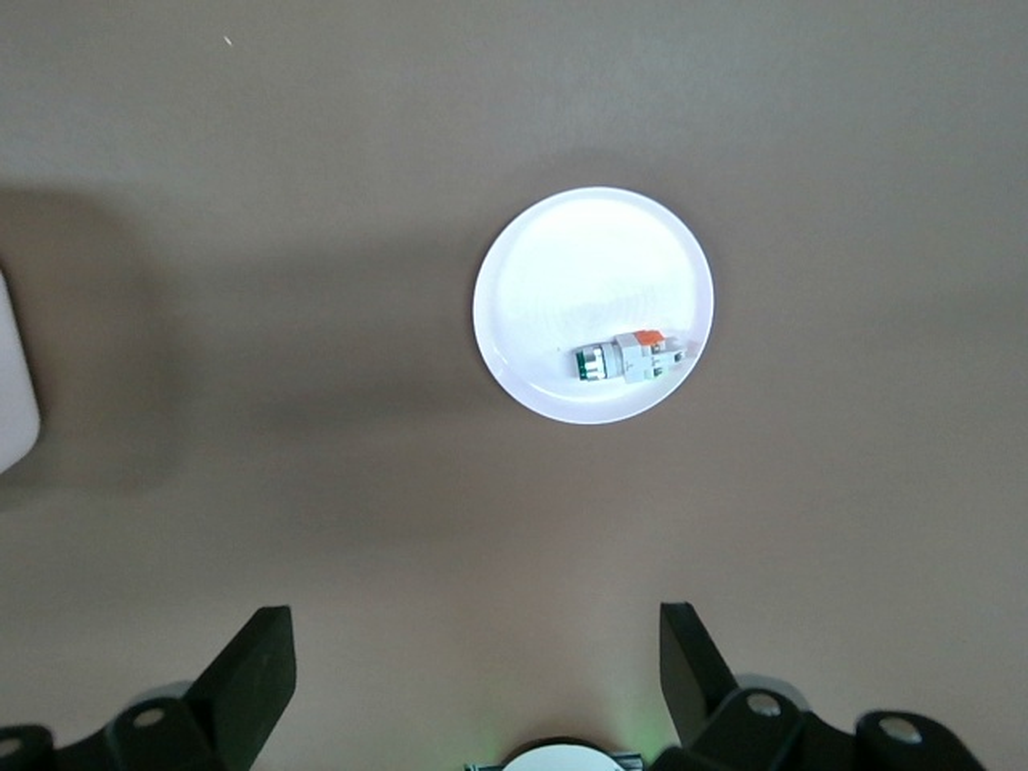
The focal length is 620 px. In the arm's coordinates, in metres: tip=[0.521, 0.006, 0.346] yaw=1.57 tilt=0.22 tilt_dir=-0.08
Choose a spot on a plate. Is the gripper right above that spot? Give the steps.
Plate: at (598, 264)
Going straight down, the gripper lands at: (506, 318)
Error right in the image ≈ 0.071 m
Error up in the image ≈ 0.042 m
Image right, in the arm's axes = (cos(yaw), sin(yaw)) = (cos(1.57), sin(1.57)) = (0.001, 1.000)
Image up, in the arm's axes = (-sin(yaw), cos(yaw)) = (-1.000, 0.001)
Move = error right × image right + error up × image up = 0.071 × (0.001, 1.000) + 0.042 × (-1.000, 0.001) = (-0.042, 0.071) m
Target = tip + move = (0.521, 0.006) + (-0.042, 0.071) = (0.479, 0.077) m
Distance to move = √((-0.042)² + 0.071²) = 0.082 m
Lined up (within 0.02 m)? 0.082 ≥ 0.02, so no
